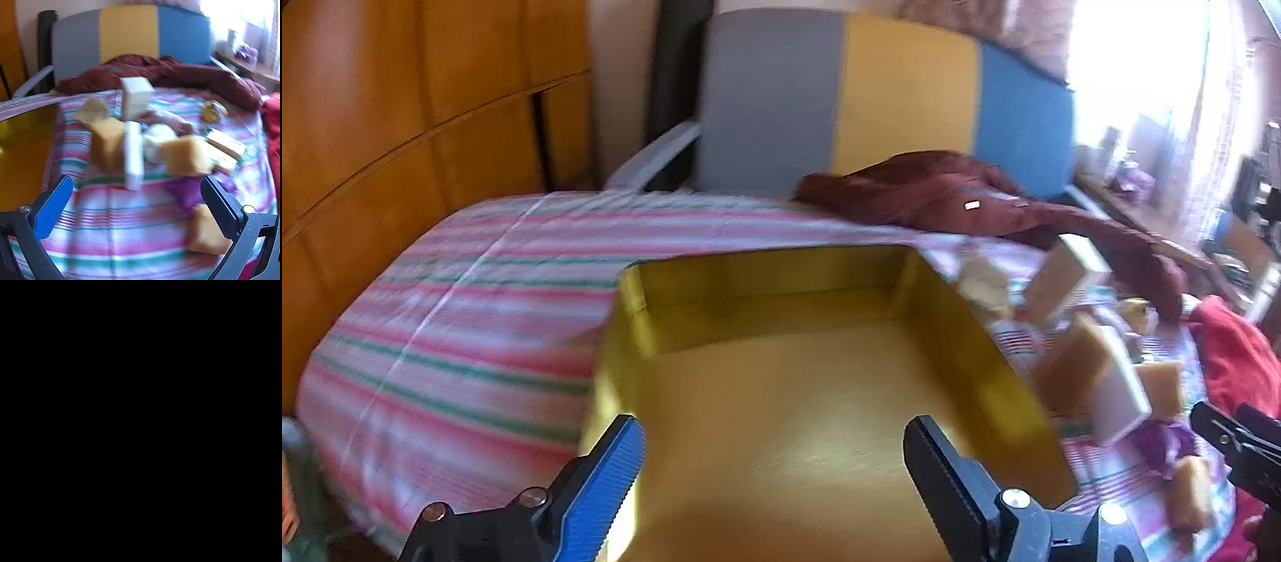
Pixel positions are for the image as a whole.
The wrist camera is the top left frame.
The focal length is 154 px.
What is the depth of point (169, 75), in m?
0.48
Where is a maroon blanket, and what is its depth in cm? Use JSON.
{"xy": [162, 71], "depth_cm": 47.4}
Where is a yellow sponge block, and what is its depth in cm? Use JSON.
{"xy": [205, 232], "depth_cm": 14.2}
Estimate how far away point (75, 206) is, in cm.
19.7
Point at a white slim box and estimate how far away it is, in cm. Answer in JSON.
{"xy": [135, 155], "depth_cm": 20.3}
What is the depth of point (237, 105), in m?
0.42
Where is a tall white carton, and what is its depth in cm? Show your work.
Location: (137, 98)
Edge pixels: (137, 76), (138, 117)
Span in pixels = sqrt((138 - 137)^2 + (117 - 76)^2) = 41 px
Actual span: about 8.3 cm
Distance = focal length * actual span / span in pixels = 154 * 8.3 / 41 = 31.2 cm
